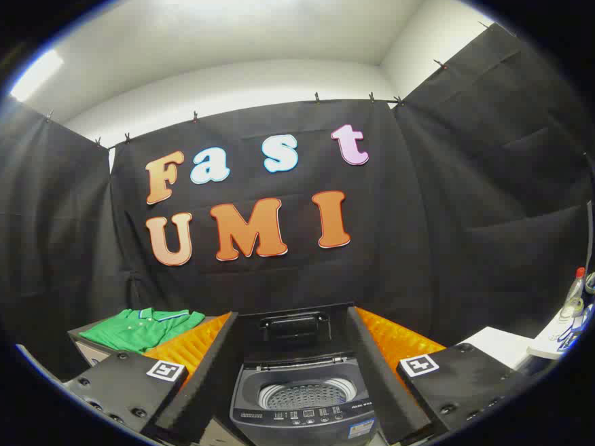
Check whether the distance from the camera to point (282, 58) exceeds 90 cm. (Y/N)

Y

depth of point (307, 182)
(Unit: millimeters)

Approximately 1157 mm

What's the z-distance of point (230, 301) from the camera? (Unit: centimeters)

Approximately 112 cm

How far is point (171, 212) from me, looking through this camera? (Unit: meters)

Approximately 1.15 m

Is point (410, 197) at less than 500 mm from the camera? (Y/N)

N

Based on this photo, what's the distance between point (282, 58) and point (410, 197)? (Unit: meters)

Approximately 1.78 m

